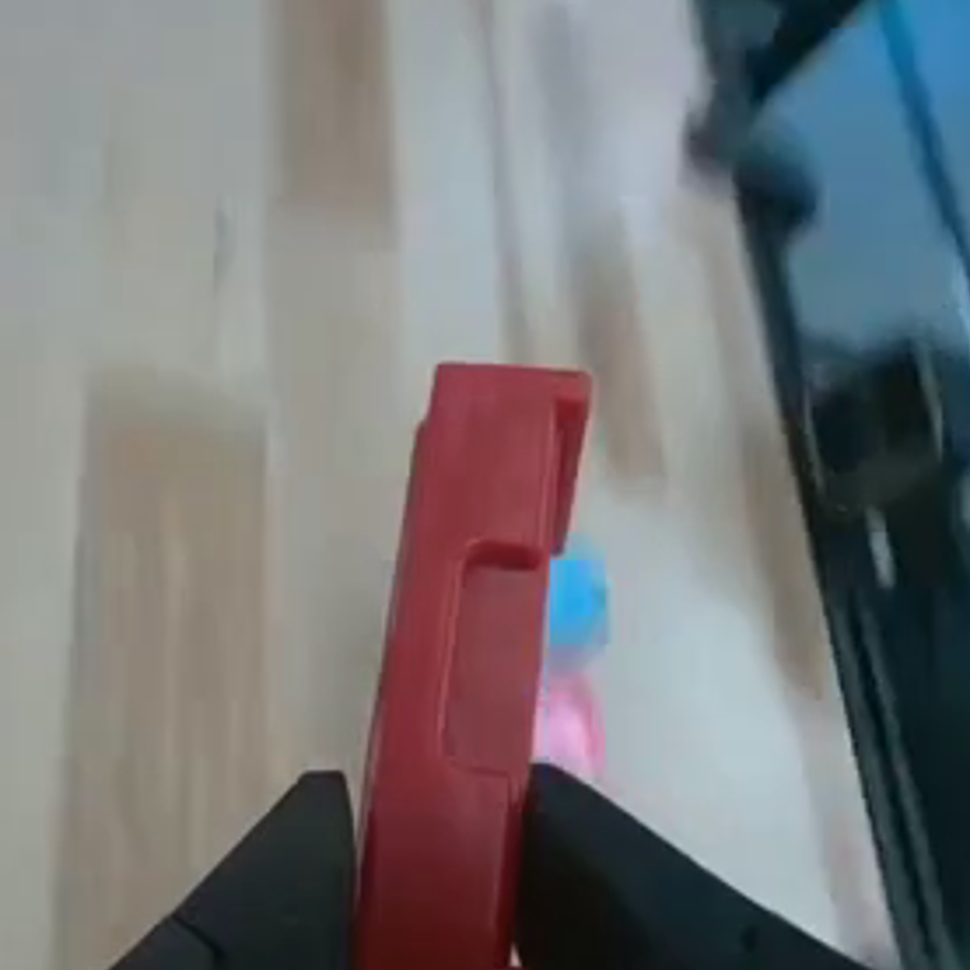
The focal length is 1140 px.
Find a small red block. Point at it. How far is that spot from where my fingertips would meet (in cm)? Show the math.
Where the fingertips would meet: at (438, 811), depth ≈ 11.0 cm
Small red block: at (474, 674), depth ≈ 9.5 cm
Forward = object depth - fingertip depth = 9.5 - 11.0 = -1.5 cm
Right of the fingertips ≈ 0.2 cm
Down from the fingertips ≈ -1.4 cm
Straight-line distance = √(forward² + right² + down²) = √((-1.5)² + 0.2² + (-1.4)²) = 2.1 cm
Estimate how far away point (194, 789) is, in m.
0.249
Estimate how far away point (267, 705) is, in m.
0.264
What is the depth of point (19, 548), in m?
0.253
